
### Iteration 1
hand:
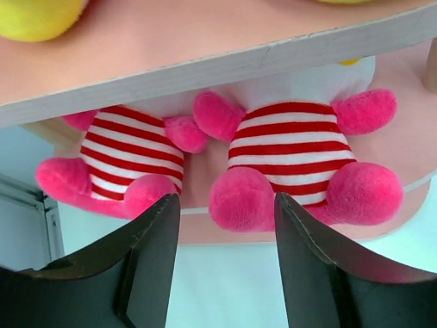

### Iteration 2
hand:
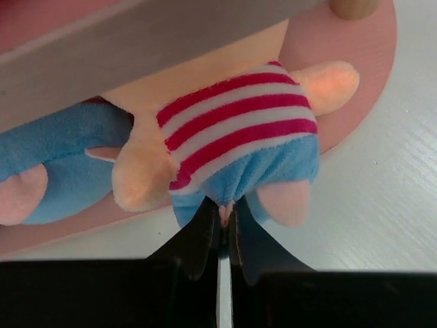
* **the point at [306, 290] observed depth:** 3.2 cm
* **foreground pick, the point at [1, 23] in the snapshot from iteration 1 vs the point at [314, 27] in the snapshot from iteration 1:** the point at [314, 27] in the snapshot from iteration 1
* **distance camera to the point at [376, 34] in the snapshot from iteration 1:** 10.3 cm
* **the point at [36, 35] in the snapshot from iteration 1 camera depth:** 13.9 cm
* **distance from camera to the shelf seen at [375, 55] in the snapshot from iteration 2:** 18.8 cm
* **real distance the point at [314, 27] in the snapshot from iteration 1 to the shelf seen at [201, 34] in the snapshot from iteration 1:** 3.9 cm
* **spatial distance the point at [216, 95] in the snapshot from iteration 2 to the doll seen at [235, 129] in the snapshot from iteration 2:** 1.6 cm
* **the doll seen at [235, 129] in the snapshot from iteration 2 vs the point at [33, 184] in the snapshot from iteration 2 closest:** the doll seen at [235, 129] in the snapshot from iteration 2
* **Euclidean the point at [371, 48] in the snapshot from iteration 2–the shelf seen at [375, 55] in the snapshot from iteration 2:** 0.5 cm
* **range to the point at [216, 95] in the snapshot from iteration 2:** 13.0 cm
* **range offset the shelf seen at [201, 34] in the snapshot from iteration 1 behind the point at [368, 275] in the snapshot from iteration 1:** 5.8 cm
